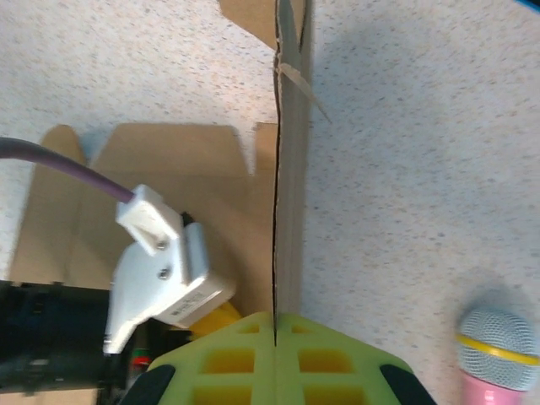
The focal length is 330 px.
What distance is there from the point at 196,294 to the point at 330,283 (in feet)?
0.491

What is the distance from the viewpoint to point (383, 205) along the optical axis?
0.965 ft

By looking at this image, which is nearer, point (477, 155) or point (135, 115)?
point (477, 155)

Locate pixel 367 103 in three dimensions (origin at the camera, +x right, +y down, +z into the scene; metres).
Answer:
(0.093, -0.099, 0.319)

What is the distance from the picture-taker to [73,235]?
0.303 metres

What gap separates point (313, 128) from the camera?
316mm

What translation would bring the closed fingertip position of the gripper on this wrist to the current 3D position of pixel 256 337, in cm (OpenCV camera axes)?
(-0.5, -0.5, -1.9)

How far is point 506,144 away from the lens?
0.989 feet

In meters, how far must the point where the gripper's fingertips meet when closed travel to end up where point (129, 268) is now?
0.121

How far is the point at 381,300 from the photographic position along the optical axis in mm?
275

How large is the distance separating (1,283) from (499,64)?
44.0cm

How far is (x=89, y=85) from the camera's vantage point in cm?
34.2

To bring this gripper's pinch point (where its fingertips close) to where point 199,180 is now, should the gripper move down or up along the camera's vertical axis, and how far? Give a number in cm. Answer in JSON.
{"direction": "up", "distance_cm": 5.8}

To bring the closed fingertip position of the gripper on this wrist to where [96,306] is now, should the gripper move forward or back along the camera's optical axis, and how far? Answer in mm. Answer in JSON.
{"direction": "forward", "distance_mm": 96}

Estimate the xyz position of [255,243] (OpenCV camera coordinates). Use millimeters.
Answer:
(-14, 33, 292)

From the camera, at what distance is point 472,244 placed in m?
0.282

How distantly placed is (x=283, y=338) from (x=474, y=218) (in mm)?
277

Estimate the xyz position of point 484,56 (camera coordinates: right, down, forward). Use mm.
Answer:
(212, -148, 325)

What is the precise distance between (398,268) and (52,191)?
0.327 metres

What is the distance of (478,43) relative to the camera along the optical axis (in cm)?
32.8

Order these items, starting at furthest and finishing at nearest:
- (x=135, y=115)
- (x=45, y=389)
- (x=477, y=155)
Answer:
(x=135, y=115) → (x=477, y=155) → (x=45, y=389)

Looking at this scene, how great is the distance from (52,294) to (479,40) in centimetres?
42.3

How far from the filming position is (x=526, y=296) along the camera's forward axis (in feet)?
0.884

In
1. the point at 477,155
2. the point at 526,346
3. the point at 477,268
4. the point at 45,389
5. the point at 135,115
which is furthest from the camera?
the point at 135,115

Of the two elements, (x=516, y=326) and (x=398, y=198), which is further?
(x=398, y=198)

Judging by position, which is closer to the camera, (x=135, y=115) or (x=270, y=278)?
(x=270, y=278)

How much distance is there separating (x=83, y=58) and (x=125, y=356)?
0.320m
